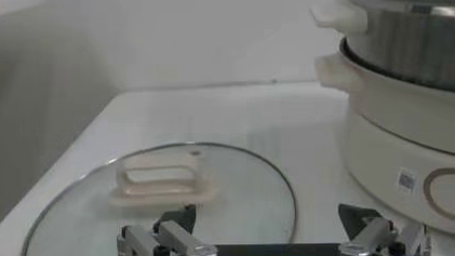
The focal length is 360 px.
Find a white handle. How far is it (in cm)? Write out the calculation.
Pixel: (336, 14)
Opposite edges: (312, 16), (366, 16)
Size in the image = 366 - 312 = 54 px
Actual size ≈ 5.0 cm
Depth = focal length × actual size / size in the image = 360 × 5.0 / 54 = 33.3 cm
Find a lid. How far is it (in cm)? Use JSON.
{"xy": [84, 215], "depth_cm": 39.4}
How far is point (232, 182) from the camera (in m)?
0.432
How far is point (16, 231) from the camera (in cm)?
38.2
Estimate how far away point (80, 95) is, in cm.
74.5
